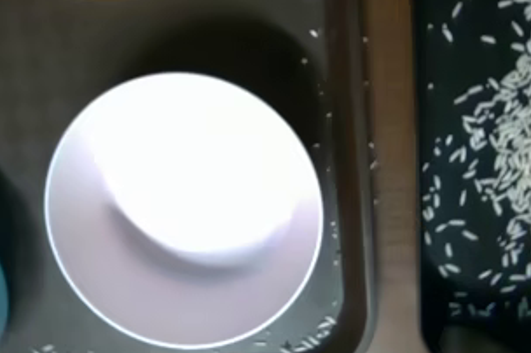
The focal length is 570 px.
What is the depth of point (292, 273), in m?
0.244
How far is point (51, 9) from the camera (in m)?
0.281
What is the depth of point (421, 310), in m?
0.274
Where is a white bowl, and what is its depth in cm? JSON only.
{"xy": [184, 198], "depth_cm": 28.1}
